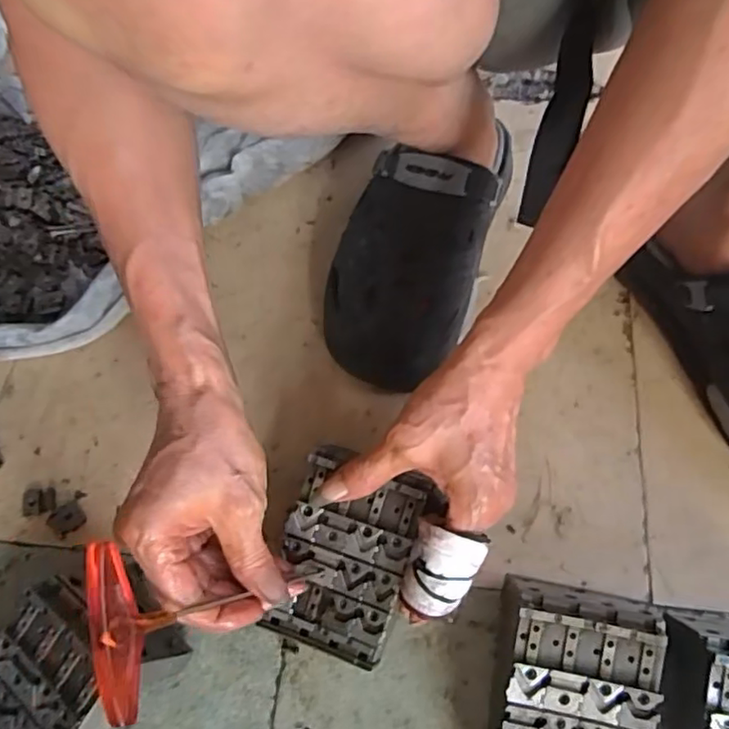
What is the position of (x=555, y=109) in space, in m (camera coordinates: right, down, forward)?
(0.119, -0.156, 0.411)

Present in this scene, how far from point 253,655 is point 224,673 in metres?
0.02

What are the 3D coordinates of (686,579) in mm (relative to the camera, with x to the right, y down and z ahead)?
(212, 142, 394)

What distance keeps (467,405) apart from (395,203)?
0.20m

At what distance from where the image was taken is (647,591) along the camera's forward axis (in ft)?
1.29

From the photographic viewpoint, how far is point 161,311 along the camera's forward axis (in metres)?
0.34

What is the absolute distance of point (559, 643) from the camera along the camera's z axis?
33.0cm

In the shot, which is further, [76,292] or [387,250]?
[76,292]

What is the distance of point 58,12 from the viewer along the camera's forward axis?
161 mm

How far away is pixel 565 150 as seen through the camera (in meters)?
0.44

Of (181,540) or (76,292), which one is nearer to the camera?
(181,540)

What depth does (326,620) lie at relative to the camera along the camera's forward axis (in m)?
0.37

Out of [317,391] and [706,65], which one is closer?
[706,65]

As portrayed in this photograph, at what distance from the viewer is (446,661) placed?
38.0 centimetres

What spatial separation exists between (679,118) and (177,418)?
270mm

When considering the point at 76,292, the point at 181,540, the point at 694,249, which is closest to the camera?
the point at 181,540

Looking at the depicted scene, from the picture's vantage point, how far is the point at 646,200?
29.7 cm

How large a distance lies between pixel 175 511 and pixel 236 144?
387mm

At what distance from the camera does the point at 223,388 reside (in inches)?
13.31

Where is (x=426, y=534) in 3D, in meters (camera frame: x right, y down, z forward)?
(0.036, 0.098, 0.348)

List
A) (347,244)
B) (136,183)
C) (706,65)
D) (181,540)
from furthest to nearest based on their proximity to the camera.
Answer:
1. (347,244)
2. (136,183)
3. (181,540)
4. (706,65)

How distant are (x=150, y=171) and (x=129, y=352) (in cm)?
20.9

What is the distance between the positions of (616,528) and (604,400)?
100mm
